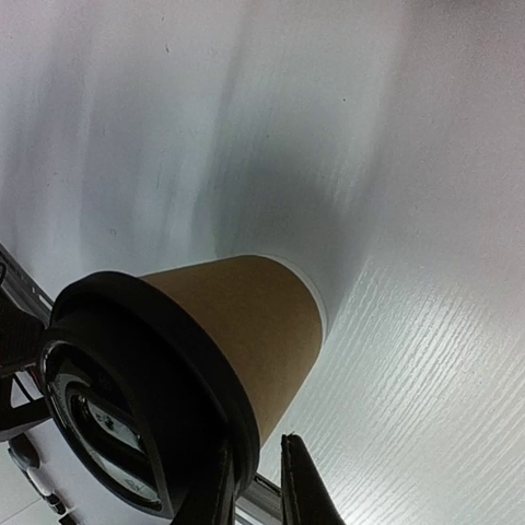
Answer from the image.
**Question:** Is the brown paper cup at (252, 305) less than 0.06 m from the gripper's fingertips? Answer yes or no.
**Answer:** yes

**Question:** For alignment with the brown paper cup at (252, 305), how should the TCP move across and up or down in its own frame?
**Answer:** 0.001 m to the left; 0.025 m up

